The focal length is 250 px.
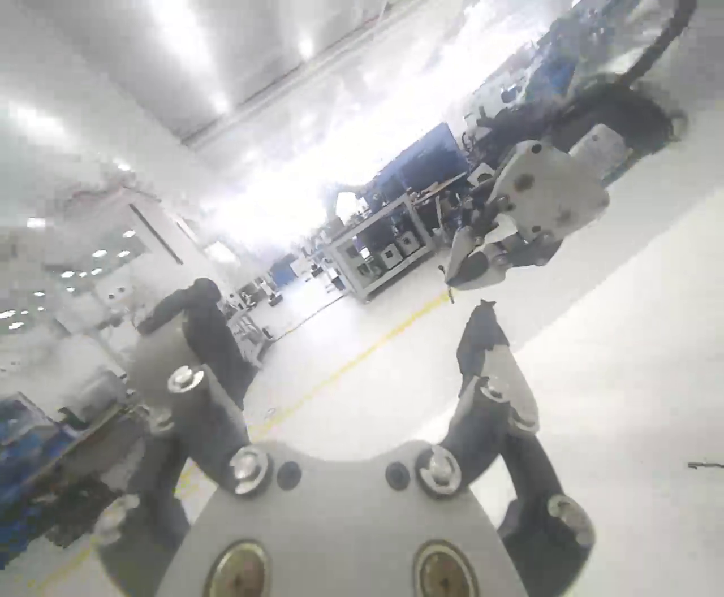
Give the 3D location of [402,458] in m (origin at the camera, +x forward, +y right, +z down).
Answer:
(0.061, 0.013, 0.039)

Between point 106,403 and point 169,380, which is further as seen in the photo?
point 106,403

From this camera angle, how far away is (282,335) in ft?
15.136

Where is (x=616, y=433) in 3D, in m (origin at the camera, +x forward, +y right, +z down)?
(0.275, 0.293, 0.150)

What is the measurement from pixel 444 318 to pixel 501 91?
11.934ft

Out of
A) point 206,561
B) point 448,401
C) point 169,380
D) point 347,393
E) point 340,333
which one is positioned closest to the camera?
point 206,561

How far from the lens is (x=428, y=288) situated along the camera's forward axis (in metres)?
2.579

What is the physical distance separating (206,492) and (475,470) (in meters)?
2.503

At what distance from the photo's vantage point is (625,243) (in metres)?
1.488

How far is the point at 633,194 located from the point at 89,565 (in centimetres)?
491.0

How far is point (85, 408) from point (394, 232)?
4.235 meters

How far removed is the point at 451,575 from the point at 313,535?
27 mm

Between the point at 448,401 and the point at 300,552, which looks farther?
the point at 448,401

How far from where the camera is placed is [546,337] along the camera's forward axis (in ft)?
1.423

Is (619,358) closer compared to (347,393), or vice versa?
(619,358)

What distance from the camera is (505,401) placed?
0.078 meters

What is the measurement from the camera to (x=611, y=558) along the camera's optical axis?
20.9 cm

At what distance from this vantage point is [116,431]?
10.543 feet

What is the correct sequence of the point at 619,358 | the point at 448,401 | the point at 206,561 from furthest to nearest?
the point at 448,401
the point at 619,358
the point at 206,561

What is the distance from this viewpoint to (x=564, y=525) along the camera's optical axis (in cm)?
5.8

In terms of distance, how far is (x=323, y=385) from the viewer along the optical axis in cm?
219.7

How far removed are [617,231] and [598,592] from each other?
7.215ft

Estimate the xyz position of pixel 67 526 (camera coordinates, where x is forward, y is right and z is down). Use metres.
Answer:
(2.294, -2.558, 2.093)
